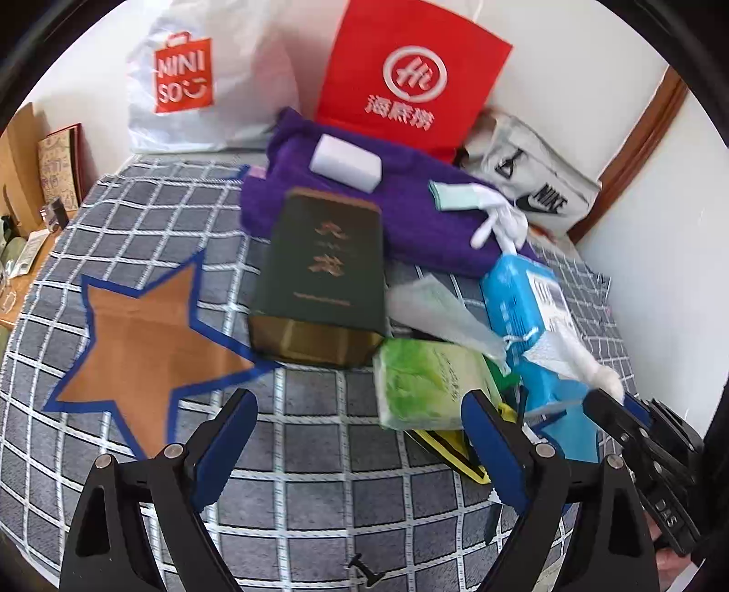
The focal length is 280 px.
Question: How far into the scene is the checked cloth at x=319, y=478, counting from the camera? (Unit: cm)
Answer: The camera is 15.4 cm from the checked cloth at x=319, y=478.

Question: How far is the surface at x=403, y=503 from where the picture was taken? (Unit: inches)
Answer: It's about 6.3 in away.

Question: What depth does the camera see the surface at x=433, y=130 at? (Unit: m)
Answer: The surface at x=433, y=130 sits about 0.340 m away.

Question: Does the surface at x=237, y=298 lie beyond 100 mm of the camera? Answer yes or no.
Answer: Yes

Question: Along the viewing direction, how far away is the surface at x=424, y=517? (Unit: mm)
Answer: 157 mm or so.

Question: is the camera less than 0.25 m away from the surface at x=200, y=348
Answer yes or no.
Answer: Yes

